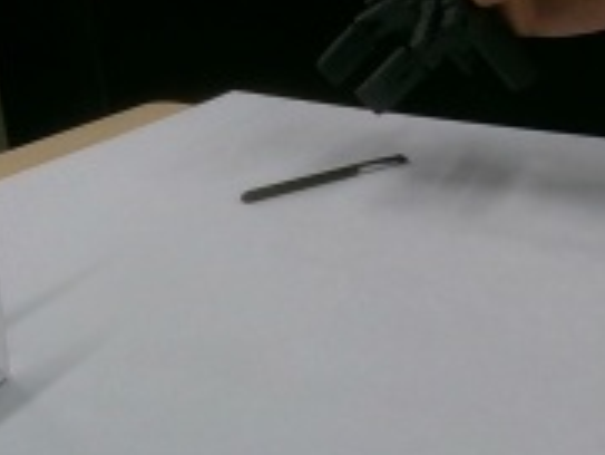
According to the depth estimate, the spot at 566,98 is 1.178m from the camera.
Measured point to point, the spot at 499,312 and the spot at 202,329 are 0.145m apart.
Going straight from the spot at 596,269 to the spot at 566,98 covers 0.824m.
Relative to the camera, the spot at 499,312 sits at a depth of 0.367m.
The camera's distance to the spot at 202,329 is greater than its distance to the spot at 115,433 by 0.074m.
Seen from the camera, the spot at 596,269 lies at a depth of 0.417m.
